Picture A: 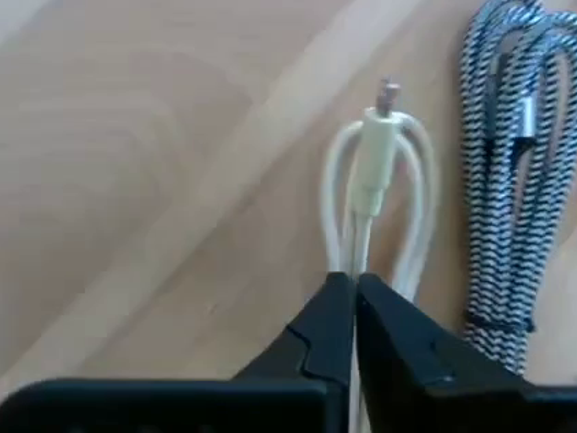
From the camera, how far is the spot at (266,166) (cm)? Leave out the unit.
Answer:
11.2
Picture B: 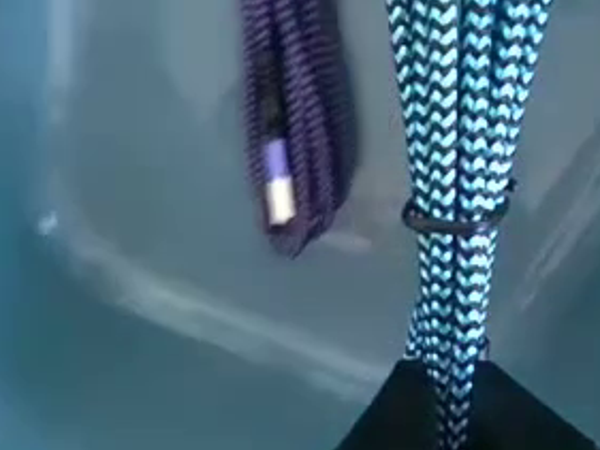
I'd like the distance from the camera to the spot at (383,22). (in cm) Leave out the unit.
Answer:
17.1
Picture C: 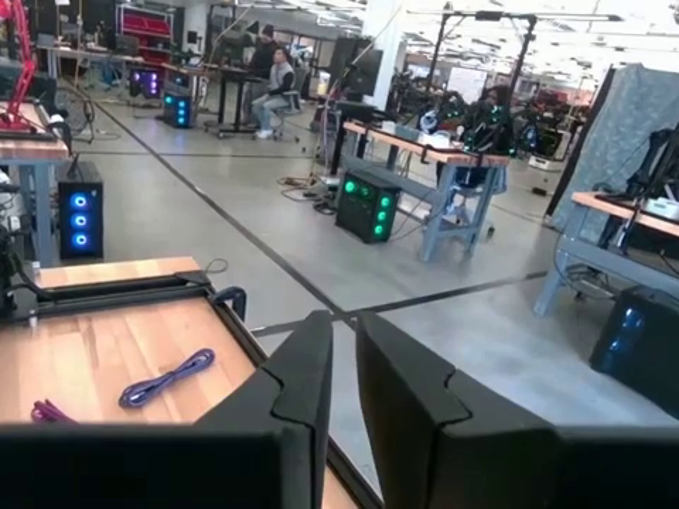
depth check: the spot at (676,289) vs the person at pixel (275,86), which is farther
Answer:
person at pixel (275,86)
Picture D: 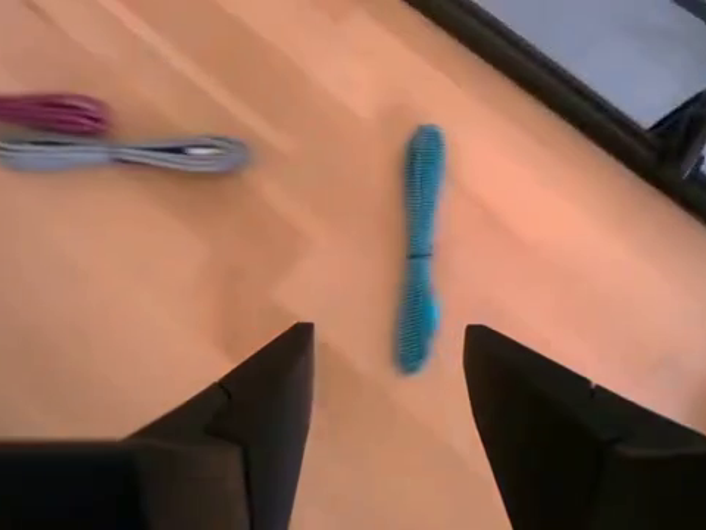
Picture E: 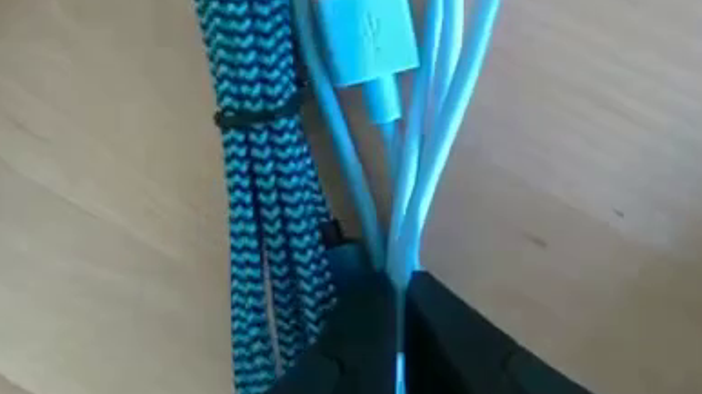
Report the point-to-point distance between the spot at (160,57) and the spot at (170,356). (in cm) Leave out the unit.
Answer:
6.1
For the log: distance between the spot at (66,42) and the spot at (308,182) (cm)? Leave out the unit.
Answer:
5.4
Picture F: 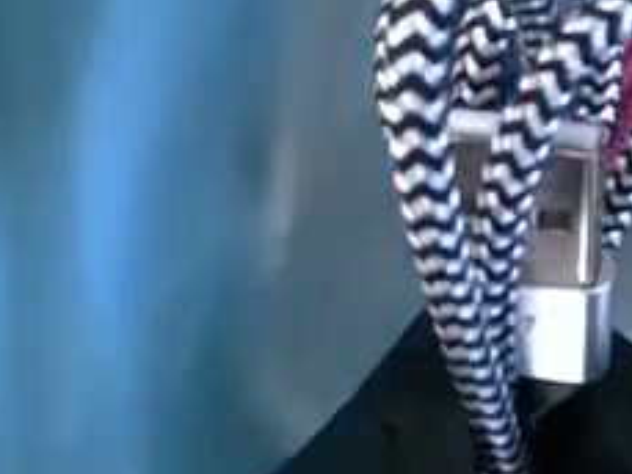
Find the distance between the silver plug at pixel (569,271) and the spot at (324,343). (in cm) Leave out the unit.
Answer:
17.8
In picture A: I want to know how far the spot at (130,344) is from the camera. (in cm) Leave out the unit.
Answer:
10.9
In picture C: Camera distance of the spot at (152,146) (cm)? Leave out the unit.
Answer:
538.4
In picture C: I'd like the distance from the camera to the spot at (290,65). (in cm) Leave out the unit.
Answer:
573.7
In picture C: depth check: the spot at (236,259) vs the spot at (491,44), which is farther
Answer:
spot at (491,44)
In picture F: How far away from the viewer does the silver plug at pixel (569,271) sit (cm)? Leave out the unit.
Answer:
7.9
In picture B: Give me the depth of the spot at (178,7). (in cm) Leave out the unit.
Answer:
18.2
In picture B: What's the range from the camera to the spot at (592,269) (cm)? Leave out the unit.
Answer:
18.7
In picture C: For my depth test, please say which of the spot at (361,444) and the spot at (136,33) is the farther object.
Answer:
spot at (136,33)
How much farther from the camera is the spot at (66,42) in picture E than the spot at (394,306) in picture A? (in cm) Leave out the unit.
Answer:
2.8
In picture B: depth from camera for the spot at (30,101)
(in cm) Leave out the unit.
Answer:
20.9
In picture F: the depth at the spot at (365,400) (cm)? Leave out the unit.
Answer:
7.7
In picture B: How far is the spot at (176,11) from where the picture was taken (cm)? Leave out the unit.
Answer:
18.3
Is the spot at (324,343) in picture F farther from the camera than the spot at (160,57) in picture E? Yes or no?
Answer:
yes
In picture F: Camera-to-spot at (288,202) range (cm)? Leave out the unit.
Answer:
23.8
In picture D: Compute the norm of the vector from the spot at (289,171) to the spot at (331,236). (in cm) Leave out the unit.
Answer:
5.6
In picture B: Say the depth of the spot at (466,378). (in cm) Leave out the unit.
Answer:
9.1
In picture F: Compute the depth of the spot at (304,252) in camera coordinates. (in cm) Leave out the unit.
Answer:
24.3
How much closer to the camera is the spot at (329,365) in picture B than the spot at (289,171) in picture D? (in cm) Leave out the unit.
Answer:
9.4
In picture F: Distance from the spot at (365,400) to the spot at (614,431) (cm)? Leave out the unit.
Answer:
2.1
